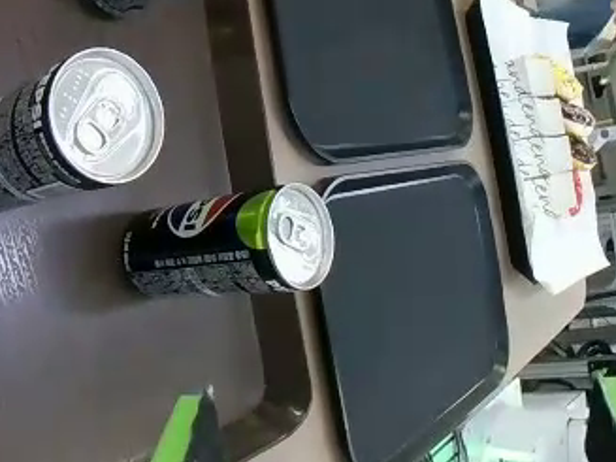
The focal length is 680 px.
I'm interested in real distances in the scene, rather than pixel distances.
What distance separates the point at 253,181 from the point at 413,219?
0.239 meters

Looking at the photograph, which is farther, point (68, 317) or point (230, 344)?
point (230, 344)

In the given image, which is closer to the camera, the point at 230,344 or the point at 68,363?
the point at 68,363

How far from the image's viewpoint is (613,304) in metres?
2.657

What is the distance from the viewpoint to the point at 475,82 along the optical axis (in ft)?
2.702

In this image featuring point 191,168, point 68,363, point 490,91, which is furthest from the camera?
point 490,91

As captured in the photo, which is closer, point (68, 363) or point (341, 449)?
point (68, 363)

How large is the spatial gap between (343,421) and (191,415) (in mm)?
391

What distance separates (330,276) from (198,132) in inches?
6.64

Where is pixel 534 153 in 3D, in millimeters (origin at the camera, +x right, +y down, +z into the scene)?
(291, -98, 843)

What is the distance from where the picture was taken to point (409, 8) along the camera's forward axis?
0.696 meters

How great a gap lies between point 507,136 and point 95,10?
55.5 centimetres

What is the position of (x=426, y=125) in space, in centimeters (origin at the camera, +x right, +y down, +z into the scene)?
(12.3, -10.9, 69.6)

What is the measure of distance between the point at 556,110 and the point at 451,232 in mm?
342

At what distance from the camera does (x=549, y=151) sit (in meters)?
0.885

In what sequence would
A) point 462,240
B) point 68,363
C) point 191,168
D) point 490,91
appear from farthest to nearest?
point 490,91
point 462,240
point 191,168
point 68,363

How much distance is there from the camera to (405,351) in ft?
2.031

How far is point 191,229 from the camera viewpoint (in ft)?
1.117

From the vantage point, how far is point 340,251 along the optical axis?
55.7cm

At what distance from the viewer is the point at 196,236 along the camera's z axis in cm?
33.7

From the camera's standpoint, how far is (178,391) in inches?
16.03

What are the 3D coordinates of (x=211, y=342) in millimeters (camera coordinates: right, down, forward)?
(-62, 71, 433)

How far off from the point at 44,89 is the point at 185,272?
0.142 m
